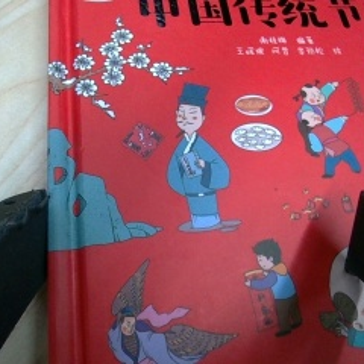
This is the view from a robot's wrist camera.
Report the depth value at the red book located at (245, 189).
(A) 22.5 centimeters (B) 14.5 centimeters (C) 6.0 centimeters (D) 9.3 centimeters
D
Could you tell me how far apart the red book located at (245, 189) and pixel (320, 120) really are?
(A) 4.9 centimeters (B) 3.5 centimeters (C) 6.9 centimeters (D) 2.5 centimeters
B
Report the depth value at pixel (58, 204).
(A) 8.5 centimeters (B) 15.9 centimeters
A
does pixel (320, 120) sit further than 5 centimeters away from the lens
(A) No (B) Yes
B
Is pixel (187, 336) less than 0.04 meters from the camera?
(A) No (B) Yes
A
